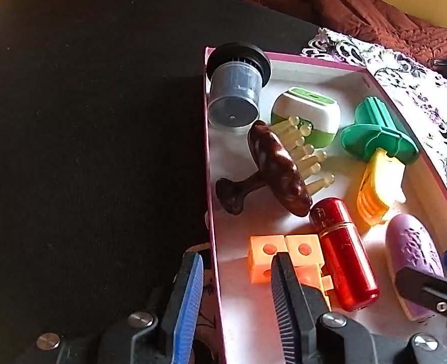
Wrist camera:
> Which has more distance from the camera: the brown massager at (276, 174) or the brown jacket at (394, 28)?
The brown jacket
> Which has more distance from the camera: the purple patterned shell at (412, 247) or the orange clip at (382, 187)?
The orange clip
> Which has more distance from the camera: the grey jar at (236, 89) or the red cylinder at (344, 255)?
The grey jar
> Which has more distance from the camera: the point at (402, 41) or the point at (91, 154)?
The point at (402, 41)
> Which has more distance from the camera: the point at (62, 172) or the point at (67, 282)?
The point at (62, 172)
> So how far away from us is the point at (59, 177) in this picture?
About 210 mm
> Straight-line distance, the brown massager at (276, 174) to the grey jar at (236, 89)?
About 93 mm
